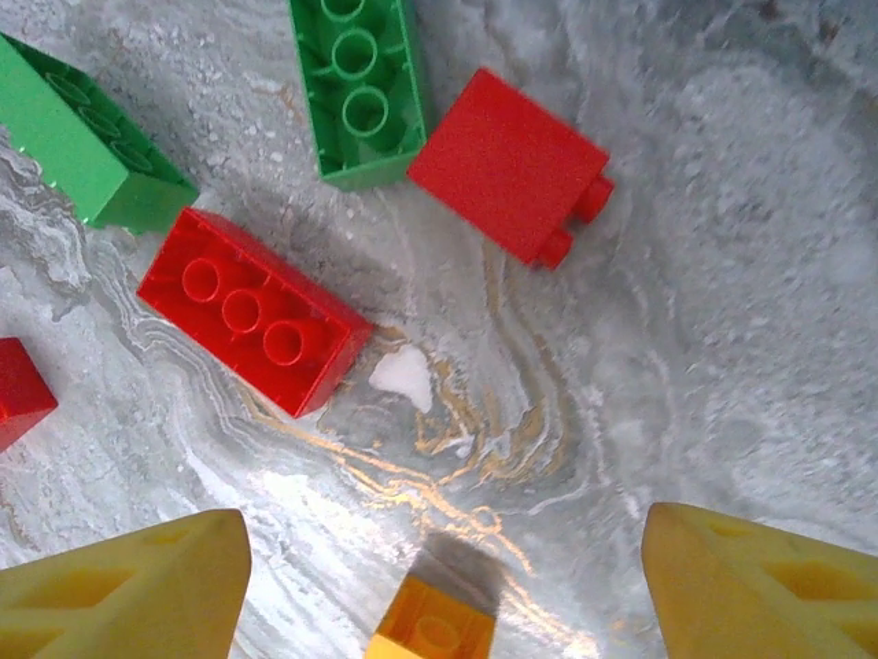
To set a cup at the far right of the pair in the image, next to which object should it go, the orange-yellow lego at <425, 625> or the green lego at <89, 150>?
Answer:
the orange-yellow lego
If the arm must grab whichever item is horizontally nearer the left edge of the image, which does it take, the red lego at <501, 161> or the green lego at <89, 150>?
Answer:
the green lego
